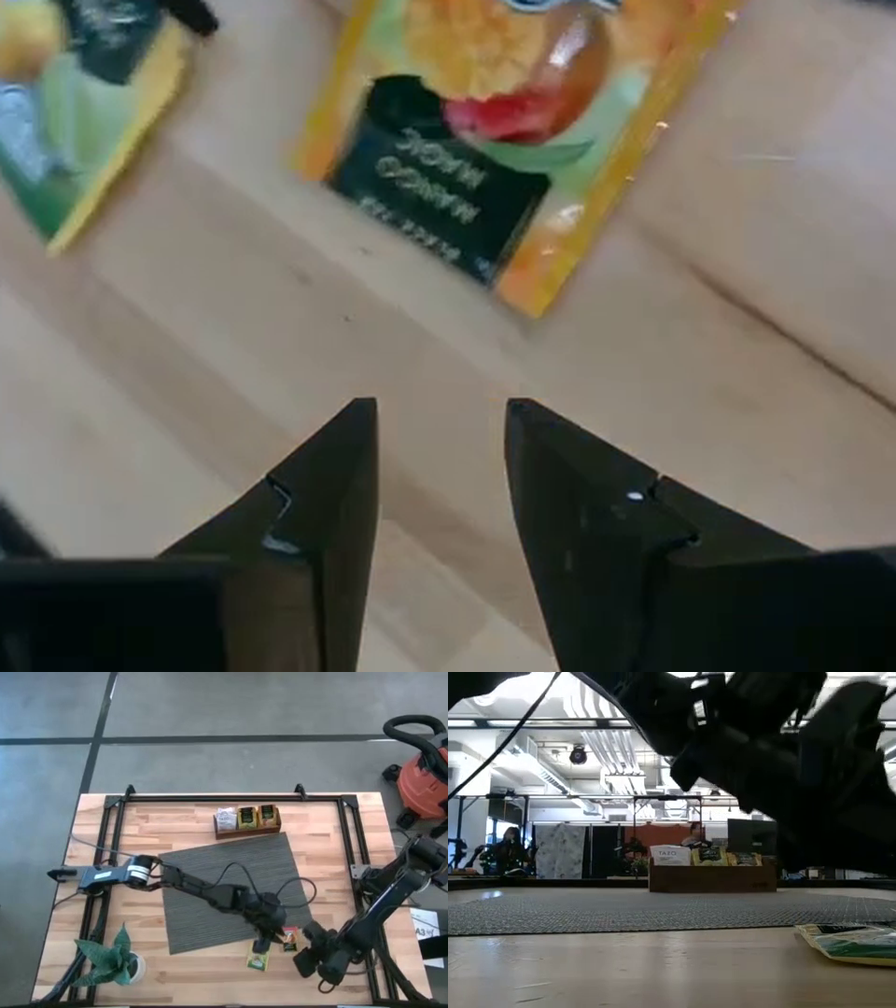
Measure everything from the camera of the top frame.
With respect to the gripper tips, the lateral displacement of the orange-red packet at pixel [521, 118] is 0.5 in to the right.
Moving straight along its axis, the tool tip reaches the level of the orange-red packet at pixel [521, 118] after 1.1 in.
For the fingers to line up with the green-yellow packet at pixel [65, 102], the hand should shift 3.8 in to the left.
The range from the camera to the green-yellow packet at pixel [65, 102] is 6.3 in.
